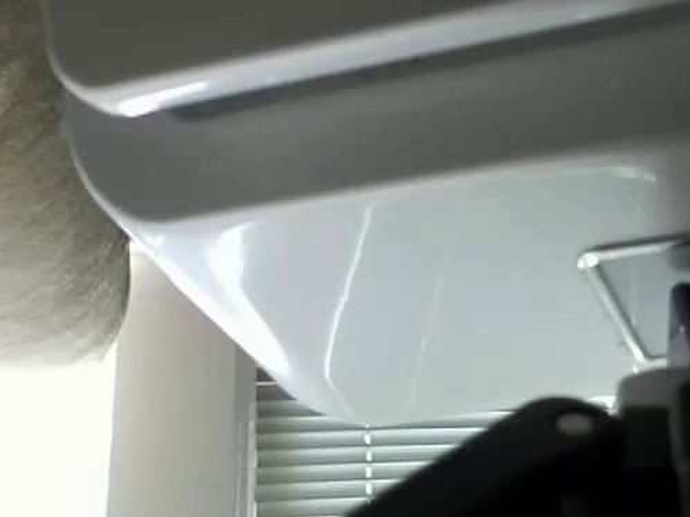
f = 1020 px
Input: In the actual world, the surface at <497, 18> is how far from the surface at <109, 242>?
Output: 67.4 cm
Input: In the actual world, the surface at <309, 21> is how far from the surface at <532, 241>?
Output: 5.1 cm
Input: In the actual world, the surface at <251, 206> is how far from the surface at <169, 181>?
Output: 1.5 cm
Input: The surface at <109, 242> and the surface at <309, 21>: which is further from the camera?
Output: the surface at <109, 242>
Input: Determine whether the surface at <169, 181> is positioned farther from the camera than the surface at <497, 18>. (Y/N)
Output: Y
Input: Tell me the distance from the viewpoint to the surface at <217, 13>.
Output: 14.3 cm
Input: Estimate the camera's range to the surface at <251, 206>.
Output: 16.2 cm
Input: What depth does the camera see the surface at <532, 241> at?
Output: 16.1 cm
